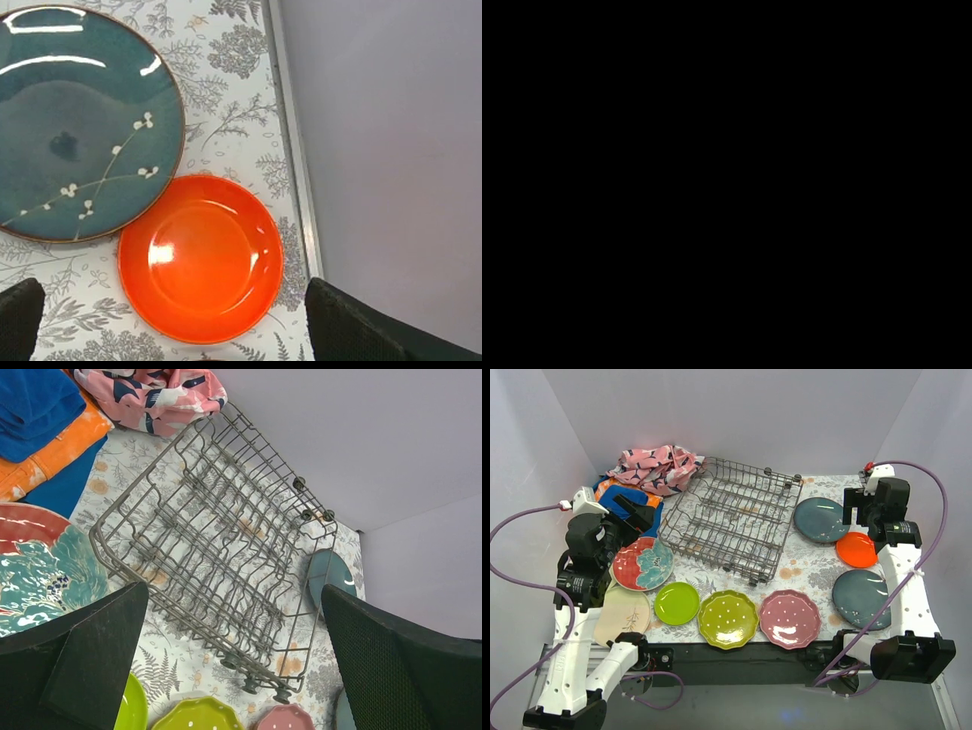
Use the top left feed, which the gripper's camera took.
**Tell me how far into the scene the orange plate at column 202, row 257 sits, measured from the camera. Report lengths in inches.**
Looks like 16.5 in.

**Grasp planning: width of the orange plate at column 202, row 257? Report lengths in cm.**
15.1 cm wide.

